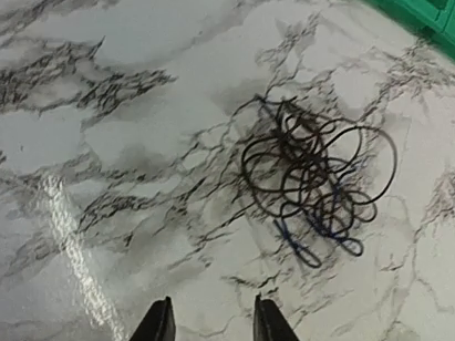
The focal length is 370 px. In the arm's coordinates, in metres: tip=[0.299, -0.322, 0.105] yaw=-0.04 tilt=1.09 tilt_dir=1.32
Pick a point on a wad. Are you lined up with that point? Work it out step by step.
Wad: at (319, 177)
Where the gripper would land if lowered vertically: (147, 331)
Error right in the picture ≈ 0.112 m
Error up in the picture ≈ 0.102 m
Picture right, in the arm's axes = (cos(yaw), sin(yaw)) = (cos(-0.04), sin(-0.04)) = (0.999, -0.040)
Picture up, in the arm's axes = (-sin(yaw), cos(yaw)) = (0.040, 0.999)
Move = error right × picture right + error up × picture up = 0.112 × (0.999, -0.040) + 0.102 × (0.040, 0.999) = (0.116, 0.097) m
New position = tip + move = (0.299, -0.322) + (0.116, 0.097) = (0.415, -0.225) m
Length of the move = √(0.116² + 0.097²) = 0.151 m
Lined up (within 0.02 m)? 0.151 ≥ 0.02, so no
